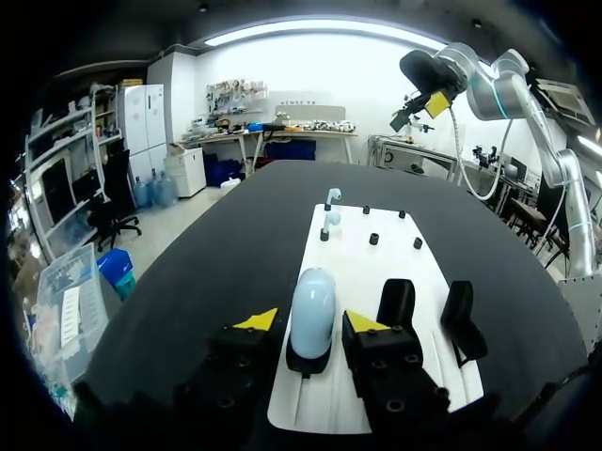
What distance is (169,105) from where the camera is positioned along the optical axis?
2002 mm

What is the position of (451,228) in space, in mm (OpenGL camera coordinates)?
(245, 14, -294)

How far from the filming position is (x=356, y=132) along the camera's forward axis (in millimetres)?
2599

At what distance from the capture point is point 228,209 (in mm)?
321

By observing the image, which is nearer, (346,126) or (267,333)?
(267,333)

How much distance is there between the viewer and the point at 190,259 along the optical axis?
0.678ft

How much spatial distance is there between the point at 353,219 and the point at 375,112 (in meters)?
2.90

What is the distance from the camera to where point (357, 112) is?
7.990ft

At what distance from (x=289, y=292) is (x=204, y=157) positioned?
3.41m

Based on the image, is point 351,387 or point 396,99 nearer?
point 351,387

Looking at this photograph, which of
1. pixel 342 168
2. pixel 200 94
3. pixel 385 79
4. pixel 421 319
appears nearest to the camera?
pixel 421 319

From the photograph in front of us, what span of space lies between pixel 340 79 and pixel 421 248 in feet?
10.01

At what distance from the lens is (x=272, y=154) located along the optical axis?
2567 millimetres

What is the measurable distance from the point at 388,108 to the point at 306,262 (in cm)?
305.8

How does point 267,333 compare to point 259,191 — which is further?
point 259,191

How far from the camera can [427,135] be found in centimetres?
240.6

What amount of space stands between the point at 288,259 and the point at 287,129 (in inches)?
97.59

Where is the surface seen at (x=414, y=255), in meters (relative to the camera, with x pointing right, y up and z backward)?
(0.120, -0.022, -0.217)

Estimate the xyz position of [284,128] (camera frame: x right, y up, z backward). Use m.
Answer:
(-0.389, 1.387, -2.246)

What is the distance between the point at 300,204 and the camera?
338 millimetres

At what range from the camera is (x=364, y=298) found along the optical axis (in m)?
0.17

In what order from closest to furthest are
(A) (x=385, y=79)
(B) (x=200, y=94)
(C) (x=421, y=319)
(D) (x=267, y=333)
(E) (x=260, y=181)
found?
(D) (x=267, y=333)
(C) (x=421, y=319)
(E) (x=260, y=181)
(A) (x=385, y=79)
(B) (x=200, y=94)

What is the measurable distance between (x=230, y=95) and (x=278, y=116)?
101.8 cm
